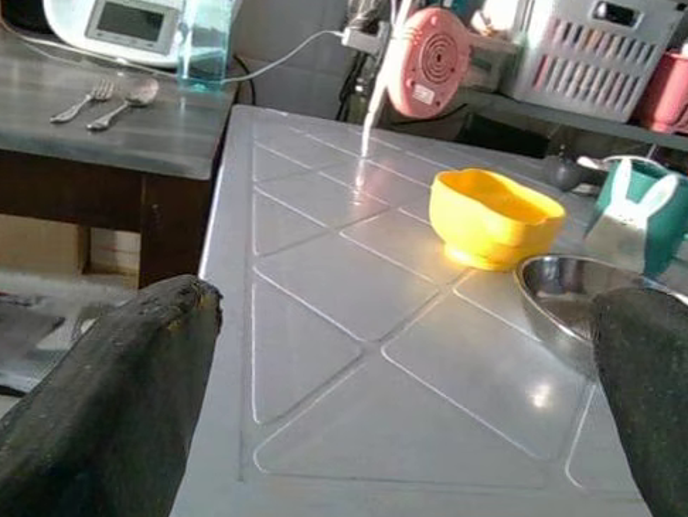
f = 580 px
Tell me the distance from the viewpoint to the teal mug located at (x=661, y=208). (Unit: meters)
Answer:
0.460 m
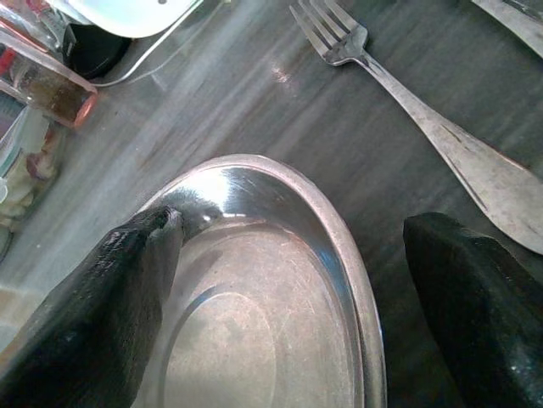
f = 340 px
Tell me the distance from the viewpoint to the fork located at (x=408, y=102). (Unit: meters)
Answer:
0.116 m
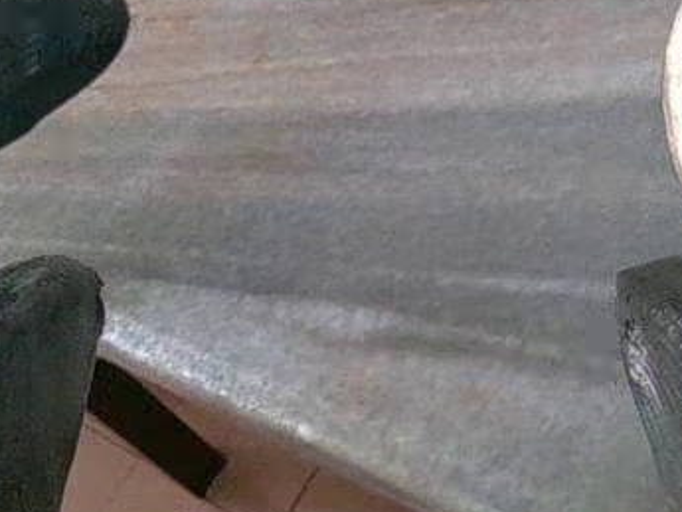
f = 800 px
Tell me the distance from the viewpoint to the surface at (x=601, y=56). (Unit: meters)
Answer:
0.165 m
